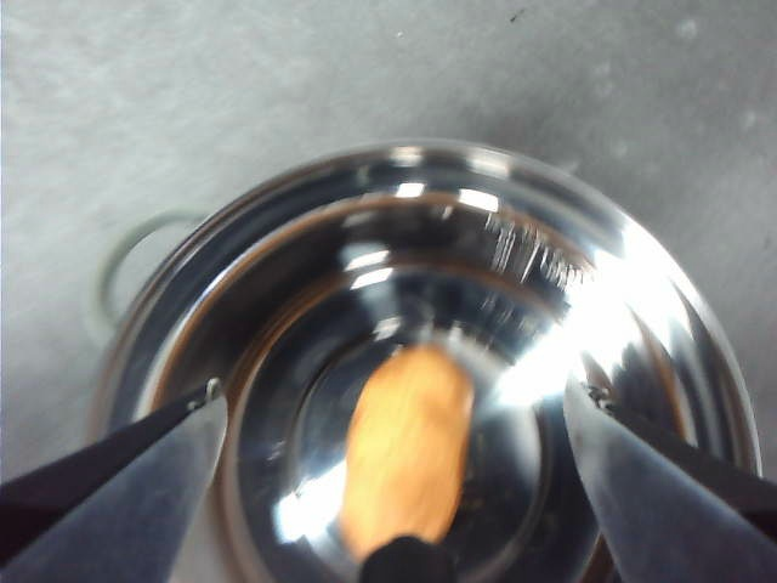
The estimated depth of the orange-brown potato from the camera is 13 cm.
